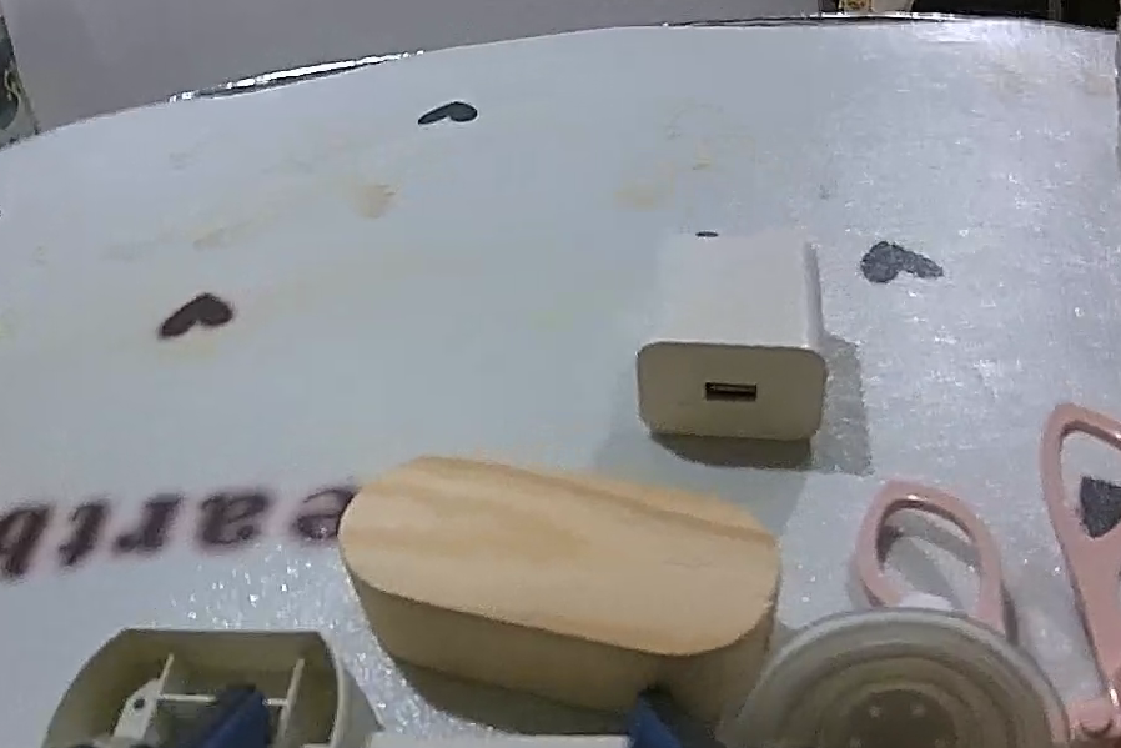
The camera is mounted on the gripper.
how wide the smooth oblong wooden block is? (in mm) 44 millimetres
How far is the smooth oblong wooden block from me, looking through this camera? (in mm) 166 millimetres
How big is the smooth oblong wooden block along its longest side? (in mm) 84 millimetres
